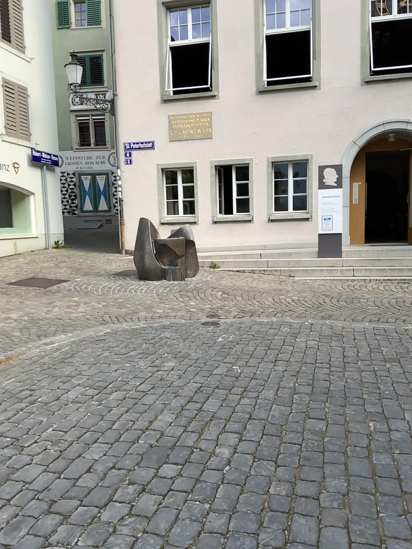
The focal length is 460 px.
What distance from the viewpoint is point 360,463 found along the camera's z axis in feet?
8.12

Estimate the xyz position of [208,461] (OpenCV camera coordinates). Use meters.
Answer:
(0.01, 1.04, 2.51)

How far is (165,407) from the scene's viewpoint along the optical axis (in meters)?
3.23

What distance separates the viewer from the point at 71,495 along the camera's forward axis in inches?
88.3

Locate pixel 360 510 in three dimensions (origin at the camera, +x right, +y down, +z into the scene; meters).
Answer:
(0.71, 1.09, 2.10)

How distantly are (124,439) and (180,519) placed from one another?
827 mm

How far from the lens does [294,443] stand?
2.68 m

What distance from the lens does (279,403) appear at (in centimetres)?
327

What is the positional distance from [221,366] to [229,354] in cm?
41

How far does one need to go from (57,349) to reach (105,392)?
1.36 metres

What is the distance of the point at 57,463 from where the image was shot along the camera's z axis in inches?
99.7

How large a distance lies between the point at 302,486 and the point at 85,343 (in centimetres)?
318

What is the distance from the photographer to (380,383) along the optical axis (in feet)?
11.8

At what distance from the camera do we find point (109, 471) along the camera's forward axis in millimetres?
2432

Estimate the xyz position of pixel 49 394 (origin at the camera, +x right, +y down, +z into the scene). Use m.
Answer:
(-1.20, 0.93, 3.48)

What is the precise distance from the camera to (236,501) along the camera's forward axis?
2164mm
